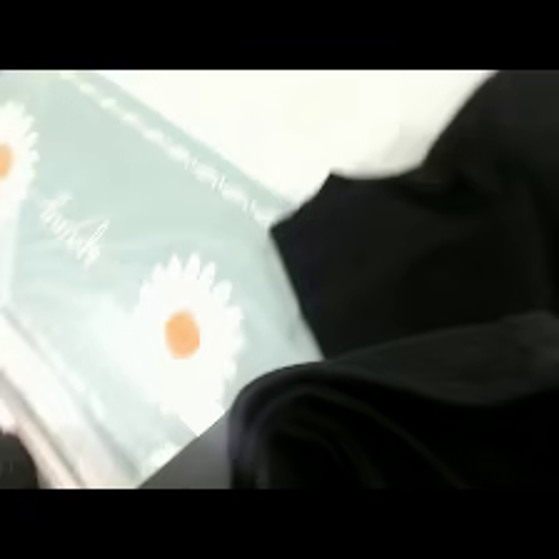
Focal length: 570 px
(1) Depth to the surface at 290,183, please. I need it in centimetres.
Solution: That's 39.1 centimetres.
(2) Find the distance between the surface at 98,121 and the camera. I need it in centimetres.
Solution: Roughly 51.7 centimetres.
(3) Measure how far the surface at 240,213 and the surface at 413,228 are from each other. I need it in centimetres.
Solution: 13.2 centimetres or so.
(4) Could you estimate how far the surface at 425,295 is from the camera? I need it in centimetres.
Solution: Depth: 33.1 centimetres.
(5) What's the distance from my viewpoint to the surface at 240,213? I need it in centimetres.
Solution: It's 41.7 centimetres away.
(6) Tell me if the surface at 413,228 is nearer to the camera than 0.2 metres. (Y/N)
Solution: N.
